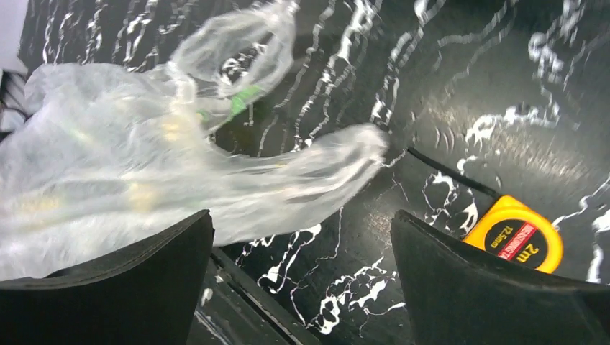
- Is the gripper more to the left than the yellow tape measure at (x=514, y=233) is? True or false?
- True.
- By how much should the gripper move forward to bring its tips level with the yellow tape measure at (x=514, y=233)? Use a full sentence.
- Along the tool axis, the yellow tape measure at (x=514, y=233) sits beyond the tool tip by 0.032 m.
